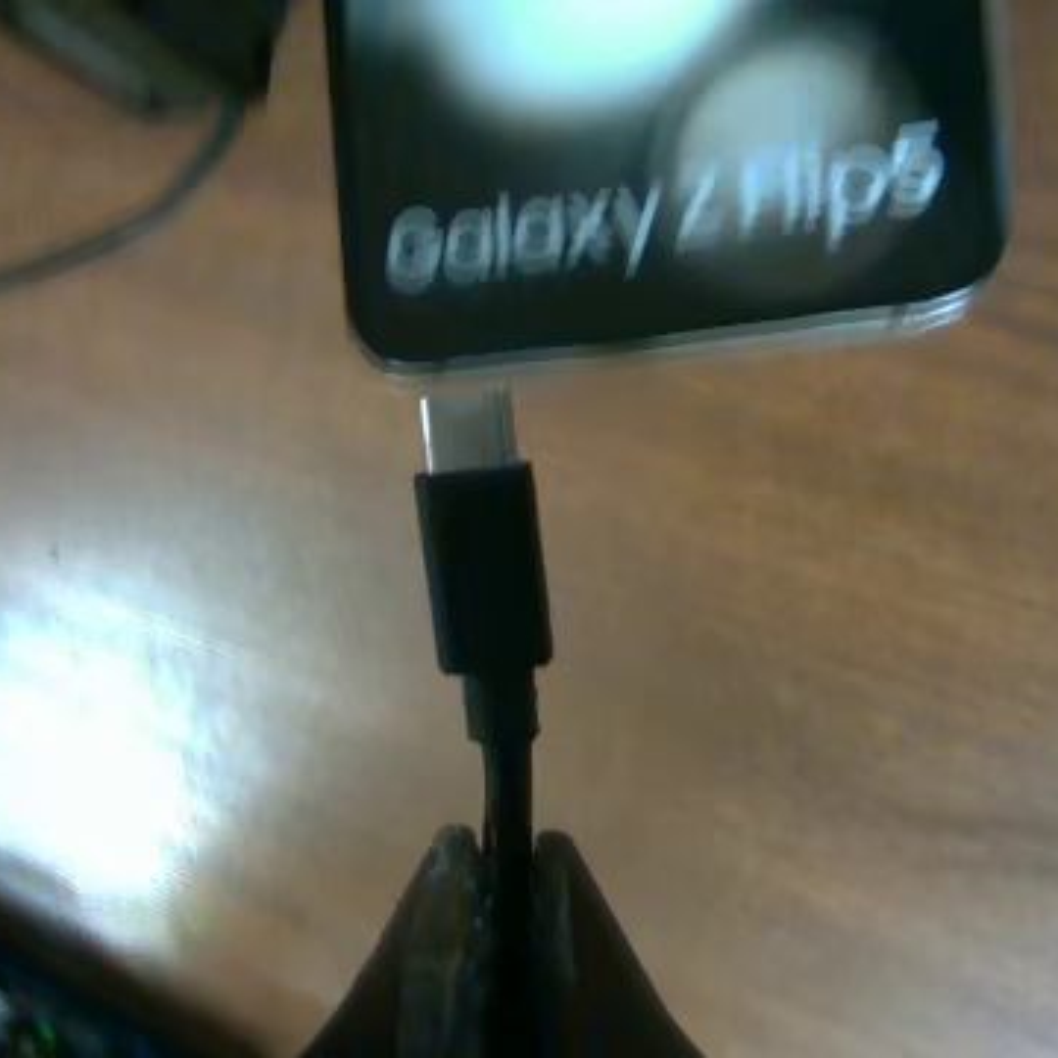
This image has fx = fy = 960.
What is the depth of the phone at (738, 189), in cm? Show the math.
Real span ≈ 7.0 cm
Opposite edges: (339, 189), (1006, 189)
Span in the image = 1006 - 339 = 667 px
Distance = focal length × real span / span in the image = 960 × 7.0 / 667 = 10.1 cm
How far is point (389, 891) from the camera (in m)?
0.333
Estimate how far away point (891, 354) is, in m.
0.275
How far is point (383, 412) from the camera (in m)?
0.328
